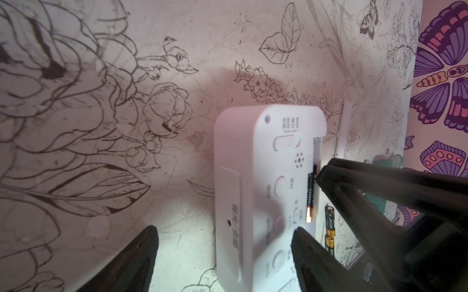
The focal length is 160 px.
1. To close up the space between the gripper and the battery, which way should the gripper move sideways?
right
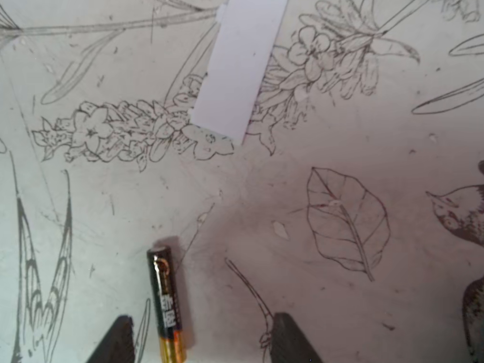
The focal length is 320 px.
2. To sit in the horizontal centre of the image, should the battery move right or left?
right
